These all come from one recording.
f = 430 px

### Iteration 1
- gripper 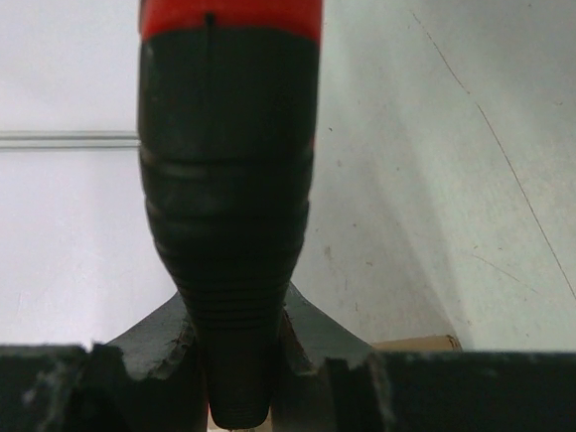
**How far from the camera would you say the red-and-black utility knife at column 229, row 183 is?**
6 centimetres from the camera.

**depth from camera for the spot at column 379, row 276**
28 centimetres from the camera.

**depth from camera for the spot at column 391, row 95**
26 centimetres from the camera.


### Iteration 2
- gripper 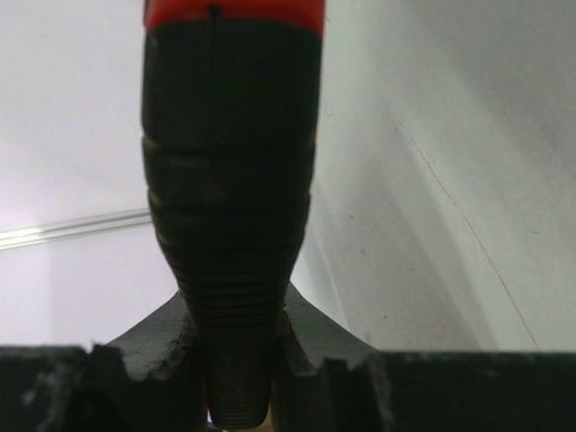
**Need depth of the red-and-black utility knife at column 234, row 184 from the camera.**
That's 6 centimetres.

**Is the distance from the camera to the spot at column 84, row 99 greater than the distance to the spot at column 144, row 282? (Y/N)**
N.

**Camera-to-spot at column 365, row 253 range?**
31 centimetres from the camera.


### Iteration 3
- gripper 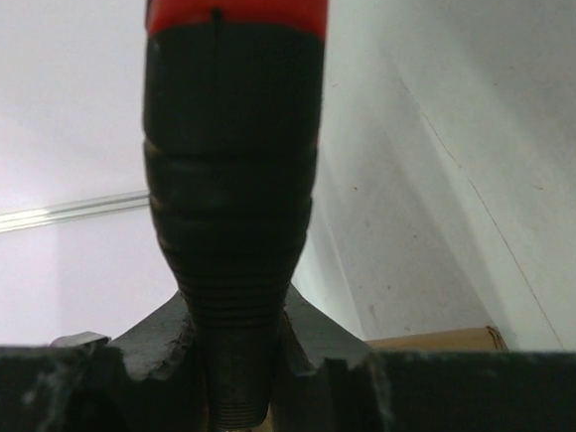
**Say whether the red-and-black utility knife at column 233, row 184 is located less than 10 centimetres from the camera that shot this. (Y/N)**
Y.

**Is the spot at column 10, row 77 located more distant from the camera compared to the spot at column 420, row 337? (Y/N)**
Y.

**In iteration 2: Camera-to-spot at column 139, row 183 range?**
It's roughly 82 centimetres from the lens.

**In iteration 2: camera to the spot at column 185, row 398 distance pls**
Roughly 8 centimetres.

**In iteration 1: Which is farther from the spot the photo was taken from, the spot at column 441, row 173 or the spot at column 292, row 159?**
The spot at column 441, row 173, it's more distant.

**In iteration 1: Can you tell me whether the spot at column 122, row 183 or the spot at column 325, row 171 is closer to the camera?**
That's the spot at column 325, row 171.

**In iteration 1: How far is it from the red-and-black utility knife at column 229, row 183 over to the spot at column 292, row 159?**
1 centimetre or so.

